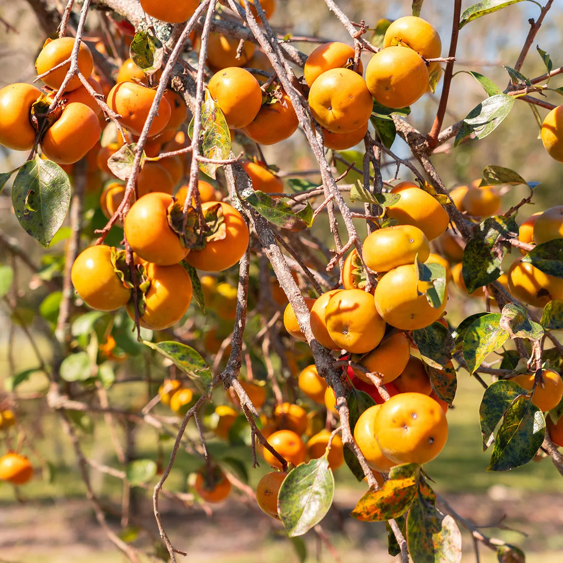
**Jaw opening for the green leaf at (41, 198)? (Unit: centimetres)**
Close to 5.6 centimetres.

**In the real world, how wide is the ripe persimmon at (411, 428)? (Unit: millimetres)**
Somewhere near 59 millimetres.

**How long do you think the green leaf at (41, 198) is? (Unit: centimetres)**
About 8.7 centimetres, I think.

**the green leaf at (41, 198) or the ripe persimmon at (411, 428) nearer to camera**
It's the ripe persimmon.

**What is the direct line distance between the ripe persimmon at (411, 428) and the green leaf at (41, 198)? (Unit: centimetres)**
They're about 42.0 centimetres apart.

